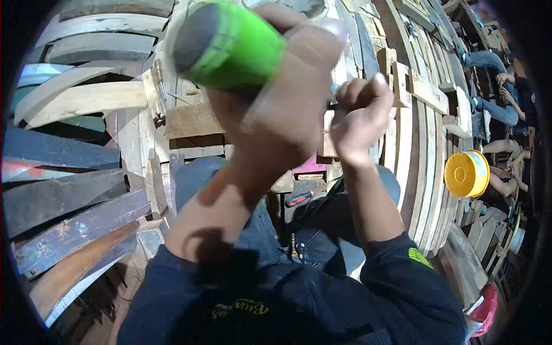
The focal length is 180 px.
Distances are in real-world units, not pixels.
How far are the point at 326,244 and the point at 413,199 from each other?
1.844 ft

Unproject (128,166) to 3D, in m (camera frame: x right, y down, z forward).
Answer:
(-0.600, -0.043, 0.549)

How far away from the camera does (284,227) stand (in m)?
0.696

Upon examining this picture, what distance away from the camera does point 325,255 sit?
1.232 feet

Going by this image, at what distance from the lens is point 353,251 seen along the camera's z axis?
346 mm

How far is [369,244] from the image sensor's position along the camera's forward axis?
266mm

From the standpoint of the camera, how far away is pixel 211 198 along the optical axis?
0.150m

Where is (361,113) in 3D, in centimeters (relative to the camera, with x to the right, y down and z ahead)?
(9.3, -6.7, 16.3)

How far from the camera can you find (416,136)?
0.560 m

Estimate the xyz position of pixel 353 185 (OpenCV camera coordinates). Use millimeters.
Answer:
(115, 13, 239)

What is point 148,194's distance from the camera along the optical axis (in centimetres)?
53.1

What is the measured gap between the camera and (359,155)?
204 mm

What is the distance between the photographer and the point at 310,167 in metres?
0.660
